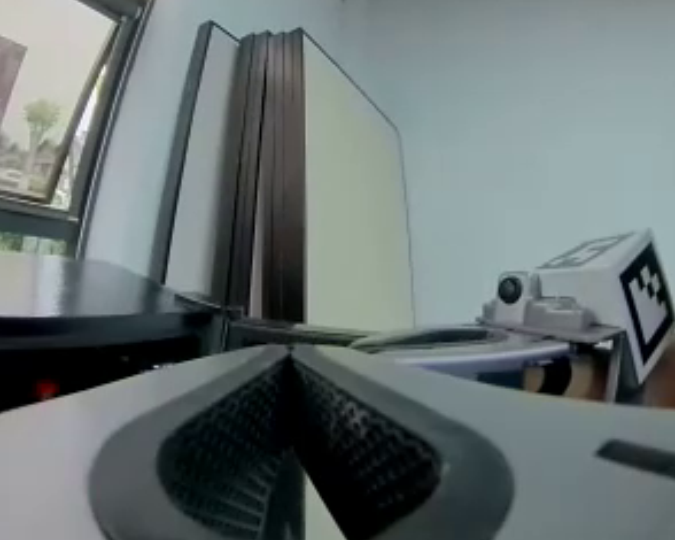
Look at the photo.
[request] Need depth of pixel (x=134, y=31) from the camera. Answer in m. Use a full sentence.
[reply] The distance between the camera and pixel (x=134, y=31) comes out to 0.891 m.
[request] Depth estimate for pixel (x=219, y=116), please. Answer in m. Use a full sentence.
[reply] From the viewpoint of this photo, pixel (x=219, y=116) is 0.926 m away.
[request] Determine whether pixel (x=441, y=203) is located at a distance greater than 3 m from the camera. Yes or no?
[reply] No
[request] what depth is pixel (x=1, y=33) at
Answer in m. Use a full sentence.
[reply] Relative to the camera, pixel (x=1, y=33) sits at a depth of 0.578 m.
